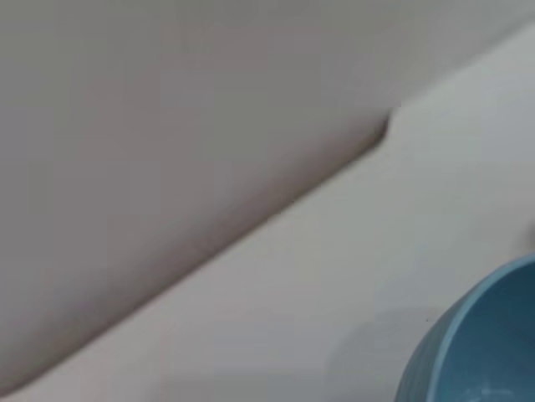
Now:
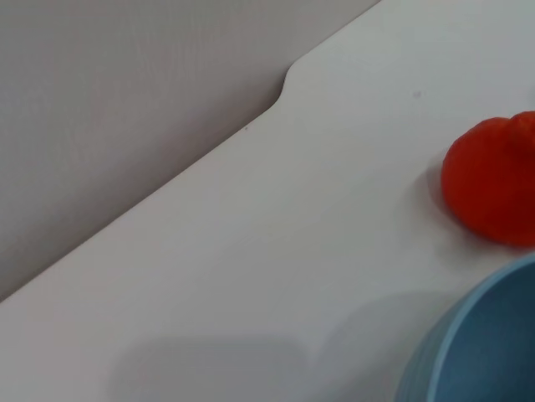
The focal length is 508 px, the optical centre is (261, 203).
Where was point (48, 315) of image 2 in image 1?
[176, 335]
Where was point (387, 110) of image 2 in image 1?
[498, 157]
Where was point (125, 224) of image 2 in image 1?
[244, 253]
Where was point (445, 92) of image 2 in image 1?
out of view
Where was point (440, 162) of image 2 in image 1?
out of view
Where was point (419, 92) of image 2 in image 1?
[529, 141]
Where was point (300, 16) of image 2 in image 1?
[410, 64]
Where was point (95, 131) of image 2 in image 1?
[226, 164]
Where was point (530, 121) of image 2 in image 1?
out of view
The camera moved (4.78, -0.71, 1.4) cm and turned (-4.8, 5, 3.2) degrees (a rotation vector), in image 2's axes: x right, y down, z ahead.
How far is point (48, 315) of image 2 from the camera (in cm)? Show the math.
Same point in image 1: (176, 335)
Lens distortion: small
Corrected for the turn = (176, 335) rotated by (4.8, -5, -3.2) degrees = (138, 298)
Shift in x = 138 - 48 = 90 px
Pixels from centre = 138 - 261 = -123 px
Depth = (focal length * move right - pixels from centre * move ahead) / shift = (508 * 4.78 - (-123) * 1.4) / 90 = (2428.24 - (-172.2)) / 90 = 2600.44 / 90 = 28.9 cm
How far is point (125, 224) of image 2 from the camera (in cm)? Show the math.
Same point in image 1: (244, 253)
Lens distortion: small
Corrected for the turn = (244, 253) rotated by (4.8, -5, -3.2) degrees = (201, 213)
Shift in x = 201 - 125 = 76 px
Pixels from centre = 201 - 261 = -60 px
Depth = (focal length * move right - pixels from centre * move ahead) / shift = (508 * 4.78 - (-60) * 1.4) / 76 = (2428.24 - (-84)) / 76 = 2512.24 / 76 = 33.1 cm
